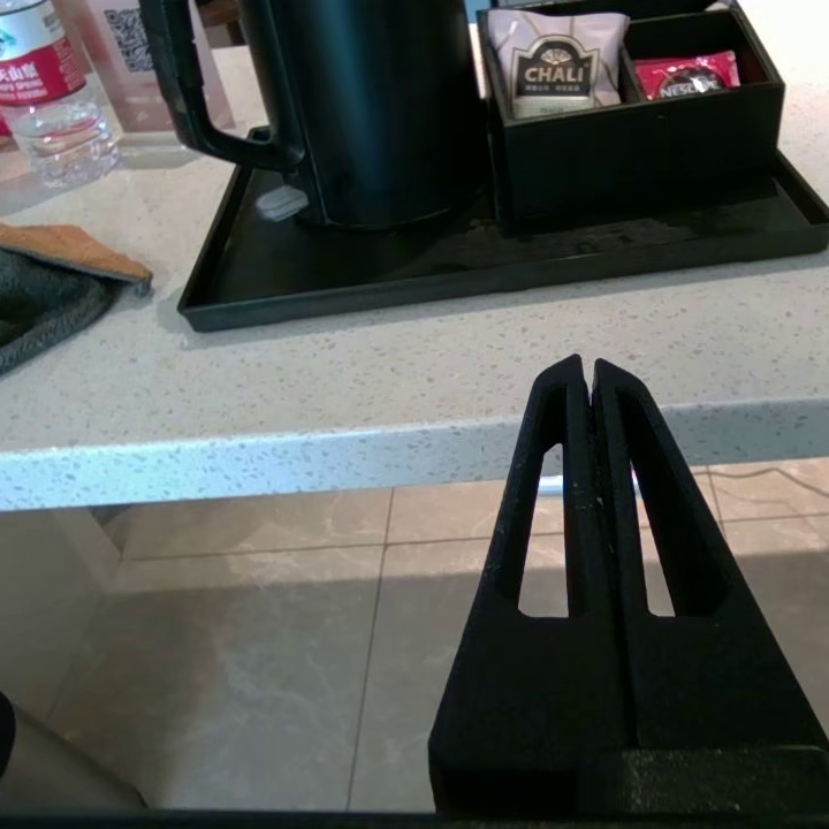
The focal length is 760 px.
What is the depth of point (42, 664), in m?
1.251
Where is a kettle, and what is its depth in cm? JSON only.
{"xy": [366, 70], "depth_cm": 41.2}
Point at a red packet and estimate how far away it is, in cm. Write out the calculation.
Position in the image: (674, 76)
Endpoints: (639, 80), (736, 68)
Size in pixels = √((736 − 639)² + (80 − 68)²) = 98 px
True size ≈ 6.2 cm
Distance = focal length × true size / size in pixels = 760 × 6.2 / 98 = 48.1 cm
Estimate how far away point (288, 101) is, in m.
0.427
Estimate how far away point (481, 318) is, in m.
0.402
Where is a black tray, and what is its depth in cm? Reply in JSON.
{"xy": [279, 272], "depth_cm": 44.7}
